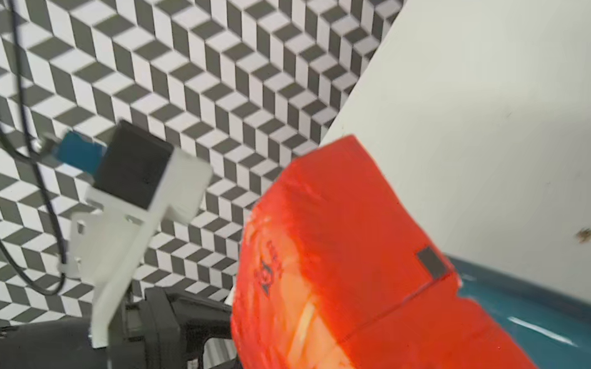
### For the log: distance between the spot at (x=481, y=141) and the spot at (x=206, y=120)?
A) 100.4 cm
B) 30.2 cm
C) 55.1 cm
B) 30.2 cm

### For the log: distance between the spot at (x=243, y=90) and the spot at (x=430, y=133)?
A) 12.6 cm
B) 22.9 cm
B) 22.9 cm

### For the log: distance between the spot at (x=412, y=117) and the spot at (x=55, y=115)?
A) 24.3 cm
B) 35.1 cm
B) 35.1 cm

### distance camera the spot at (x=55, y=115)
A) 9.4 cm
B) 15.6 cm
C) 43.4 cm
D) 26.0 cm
C) 43.4 cm

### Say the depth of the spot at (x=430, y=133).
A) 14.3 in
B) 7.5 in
A) 14.3 in

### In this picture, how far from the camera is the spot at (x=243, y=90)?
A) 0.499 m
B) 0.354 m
A) 0.499 m

